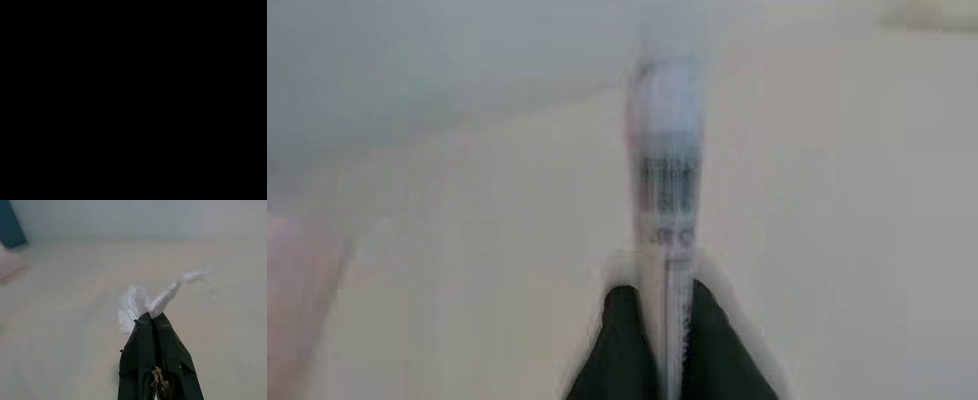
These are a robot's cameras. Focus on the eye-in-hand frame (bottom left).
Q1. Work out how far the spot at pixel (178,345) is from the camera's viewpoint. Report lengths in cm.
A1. Its depth is about 7.2 centimeters.

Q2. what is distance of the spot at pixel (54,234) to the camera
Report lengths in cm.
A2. I'd say 89.4 centimeters.

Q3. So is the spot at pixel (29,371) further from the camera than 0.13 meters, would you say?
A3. Yes.

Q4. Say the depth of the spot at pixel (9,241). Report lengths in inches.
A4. About 33.3 inches from the camera.

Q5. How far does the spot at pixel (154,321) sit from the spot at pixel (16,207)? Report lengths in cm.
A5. Close to 109.6 centimeters.

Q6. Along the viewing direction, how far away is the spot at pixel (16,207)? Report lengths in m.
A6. The depth is 0.863 meters.

